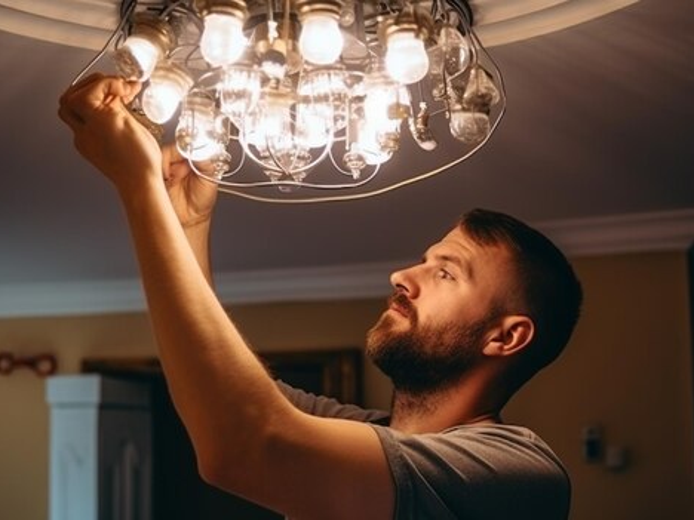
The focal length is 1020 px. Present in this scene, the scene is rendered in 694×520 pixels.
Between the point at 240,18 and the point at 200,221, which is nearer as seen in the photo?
the point at 240,18

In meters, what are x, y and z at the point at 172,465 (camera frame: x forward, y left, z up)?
(4.95, 0.85, -1.01)

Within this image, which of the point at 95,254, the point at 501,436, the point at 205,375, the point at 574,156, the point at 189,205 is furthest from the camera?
the point at 95,254

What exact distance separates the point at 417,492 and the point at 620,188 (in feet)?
7.48

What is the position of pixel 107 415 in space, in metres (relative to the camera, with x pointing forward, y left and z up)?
(4.33, 1.02, -0.67)

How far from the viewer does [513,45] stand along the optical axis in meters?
1.88

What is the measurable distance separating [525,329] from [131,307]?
3584 millimetres

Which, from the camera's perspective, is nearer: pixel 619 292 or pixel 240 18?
pixel 240 18

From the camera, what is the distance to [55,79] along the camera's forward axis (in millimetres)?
2022

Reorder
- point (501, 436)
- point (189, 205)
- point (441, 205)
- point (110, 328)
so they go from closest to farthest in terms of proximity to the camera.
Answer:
point (501, 436) < point (189, 205) < point (441, 205) < point (110, 328)

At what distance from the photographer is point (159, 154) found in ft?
3.31

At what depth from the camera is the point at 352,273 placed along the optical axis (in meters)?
4.27

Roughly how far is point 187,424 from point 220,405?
0.05 m

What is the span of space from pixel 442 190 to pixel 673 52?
113 centimetres

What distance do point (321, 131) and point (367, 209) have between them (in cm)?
196

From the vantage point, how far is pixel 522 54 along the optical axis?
192 cm

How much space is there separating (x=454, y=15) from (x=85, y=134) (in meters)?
0.76

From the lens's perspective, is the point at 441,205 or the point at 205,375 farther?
the point at 441,205

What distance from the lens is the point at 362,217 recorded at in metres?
3.34

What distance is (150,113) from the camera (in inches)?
44.7

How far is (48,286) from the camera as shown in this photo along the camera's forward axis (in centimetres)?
466

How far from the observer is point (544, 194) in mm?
3104

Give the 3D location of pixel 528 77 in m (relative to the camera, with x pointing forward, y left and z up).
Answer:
(2.05, -0.37, 0.37)
